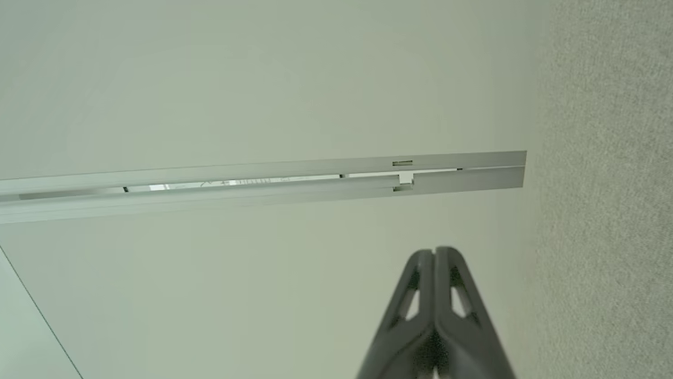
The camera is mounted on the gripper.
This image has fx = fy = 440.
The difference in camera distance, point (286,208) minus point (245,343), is -17cm.
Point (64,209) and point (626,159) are 90cm apart.
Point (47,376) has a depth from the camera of 110cm.
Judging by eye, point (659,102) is 19cm from the camera.
